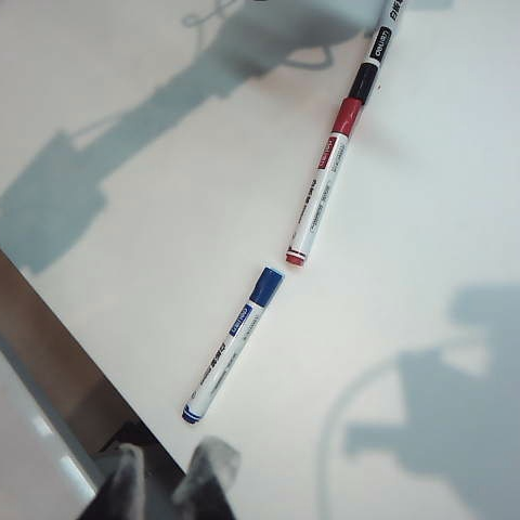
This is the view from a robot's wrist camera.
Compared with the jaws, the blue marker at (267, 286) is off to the right.
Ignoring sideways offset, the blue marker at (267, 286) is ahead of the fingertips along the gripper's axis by 27 centimetres.
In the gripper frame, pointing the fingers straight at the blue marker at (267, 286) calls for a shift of 5 centimetres to the right and 15 centimetres down.
